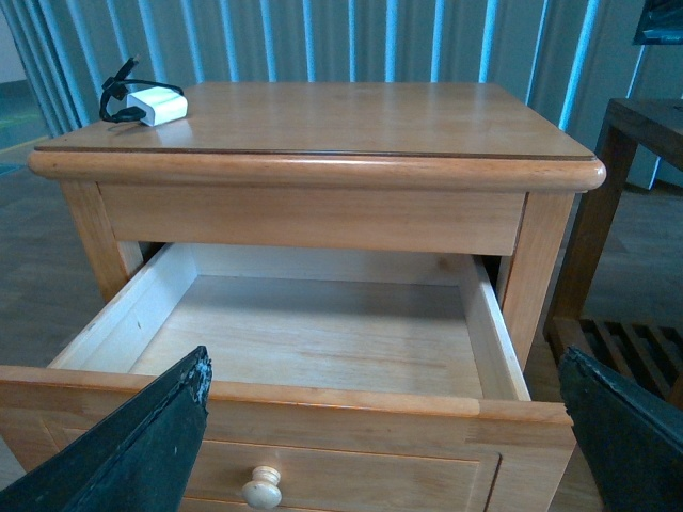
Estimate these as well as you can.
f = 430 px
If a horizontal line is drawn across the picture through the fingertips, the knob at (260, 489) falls below it.
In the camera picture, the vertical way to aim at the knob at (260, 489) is down.
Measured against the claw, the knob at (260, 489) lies left.
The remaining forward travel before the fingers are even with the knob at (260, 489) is 80 mm.
